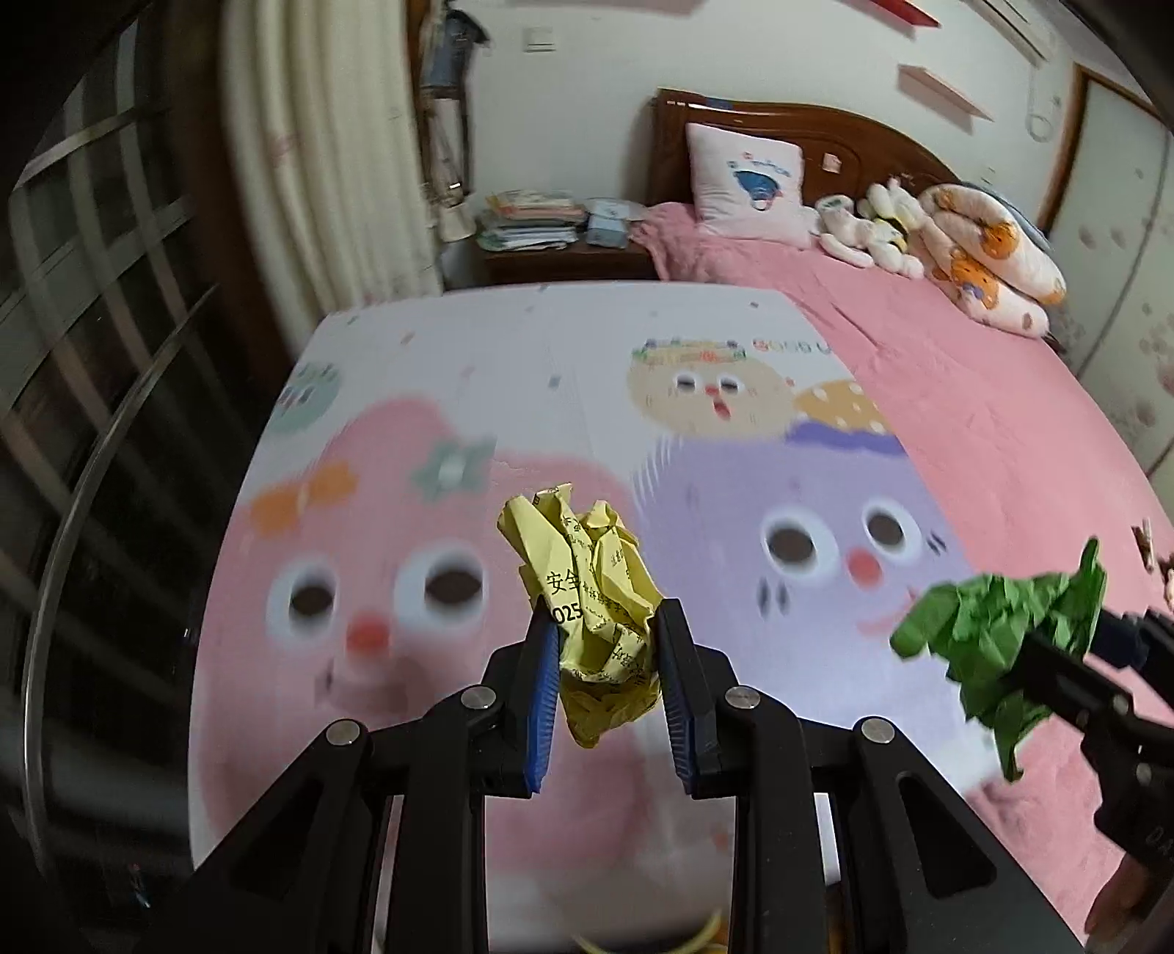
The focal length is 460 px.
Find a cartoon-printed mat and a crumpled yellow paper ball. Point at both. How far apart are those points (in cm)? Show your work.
Cartoon-printed mat: pixel (456, 368), depth: about 42.0 cm
Crumpled yellow paper ball: pixel (588, 588), depth: about 11.2 cm
Difference in the image plane: about 21.3 cm
Depth difference = 42.0 - 11.2 = 30.8 cm
Total distance = sqrt(difference in the image plane^2 + depth difference^2) = sqrt(21.3^2 + 30.8^2) = 37.4 cm
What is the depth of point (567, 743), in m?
0.228
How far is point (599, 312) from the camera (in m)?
0.500
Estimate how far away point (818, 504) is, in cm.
34.2
